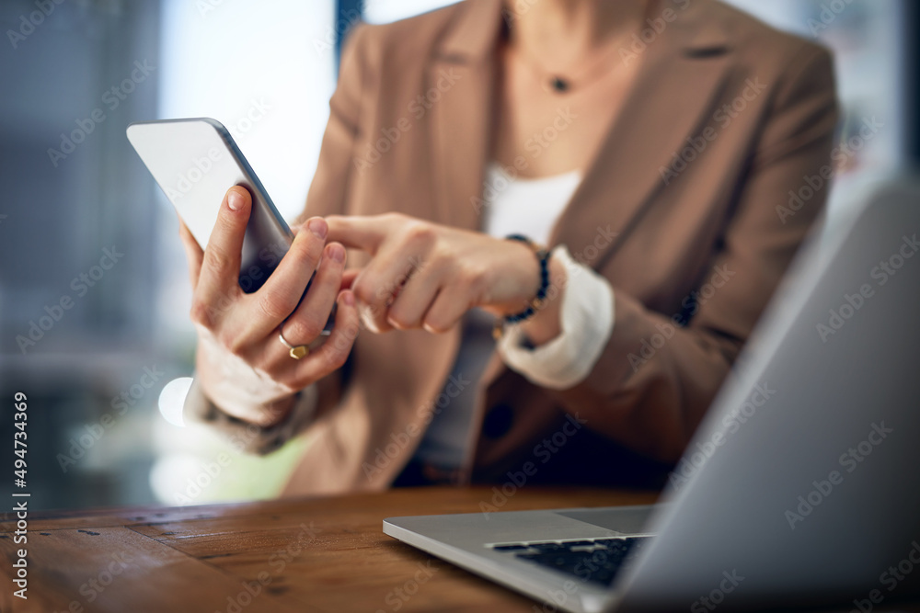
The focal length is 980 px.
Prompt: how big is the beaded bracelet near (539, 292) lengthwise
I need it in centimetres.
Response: approx. 7.4 centimetres

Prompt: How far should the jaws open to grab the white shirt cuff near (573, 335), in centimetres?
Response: approx. 9.7 centimetres

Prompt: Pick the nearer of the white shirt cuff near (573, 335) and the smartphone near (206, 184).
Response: the smartphone

